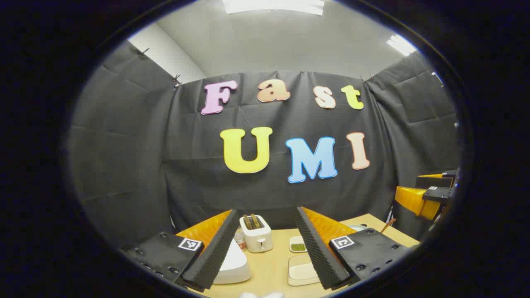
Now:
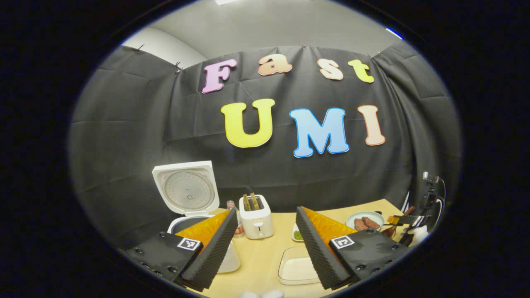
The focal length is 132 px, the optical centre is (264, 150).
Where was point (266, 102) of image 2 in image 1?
[265, 130]
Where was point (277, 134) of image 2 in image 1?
[273, 161]
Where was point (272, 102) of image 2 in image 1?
[270, 130]
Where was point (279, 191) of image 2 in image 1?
[275, 213]
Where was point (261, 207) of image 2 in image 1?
[262, 226]
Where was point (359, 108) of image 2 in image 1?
[348, 136]
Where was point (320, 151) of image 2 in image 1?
[312, 177]
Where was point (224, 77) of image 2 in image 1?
[224, 99]
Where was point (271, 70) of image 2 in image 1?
[270, 97]
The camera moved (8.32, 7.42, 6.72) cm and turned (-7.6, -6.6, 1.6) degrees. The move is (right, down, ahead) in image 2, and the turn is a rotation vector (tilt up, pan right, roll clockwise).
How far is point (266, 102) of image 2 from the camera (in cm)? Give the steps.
Match in image 1: (265, 130)
Lens distortion: too large to triangulate
Estimated depth ~ 80.0 cm
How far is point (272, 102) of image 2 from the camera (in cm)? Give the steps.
Match in image 1: (270, 130)
Lens distortion: too large to triangulate
Estimated depth ~ 79.5 cm
